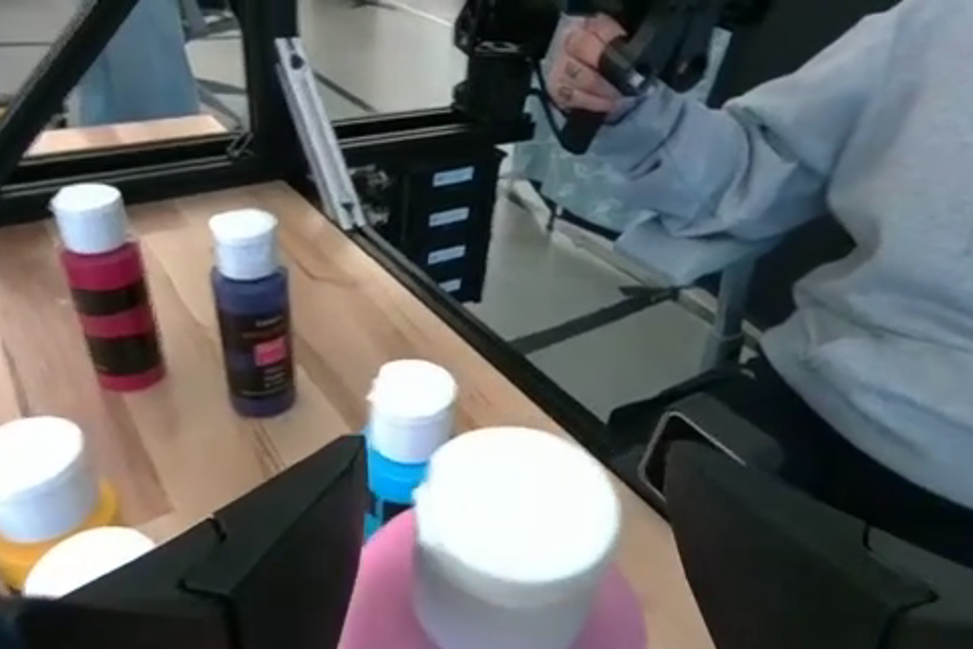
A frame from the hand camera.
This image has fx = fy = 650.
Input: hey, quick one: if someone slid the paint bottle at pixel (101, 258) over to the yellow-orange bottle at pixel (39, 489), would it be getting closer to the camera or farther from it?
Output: Closer
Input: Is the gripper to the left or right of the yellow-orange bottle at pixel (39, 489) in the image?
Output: Right
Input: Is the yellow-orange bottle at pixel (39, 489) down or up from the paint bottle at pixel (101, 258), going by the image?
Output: Down
